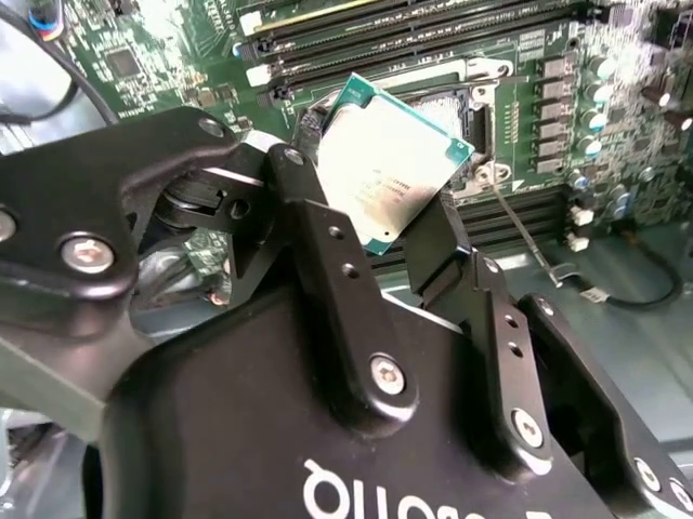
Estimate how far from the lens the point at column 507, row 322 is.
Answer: 9.9 cm.
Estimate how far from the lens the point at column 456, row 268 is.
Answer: 13.2 cm.
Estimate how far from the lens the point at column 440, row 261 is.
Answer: 13.8 cm.
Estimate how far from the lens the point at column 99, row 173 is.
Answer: 7.4 cm.
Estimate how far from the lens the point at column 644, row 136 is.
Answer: 22.9 cm.
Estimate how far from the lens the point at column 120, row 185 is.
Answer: 7.5 cm.
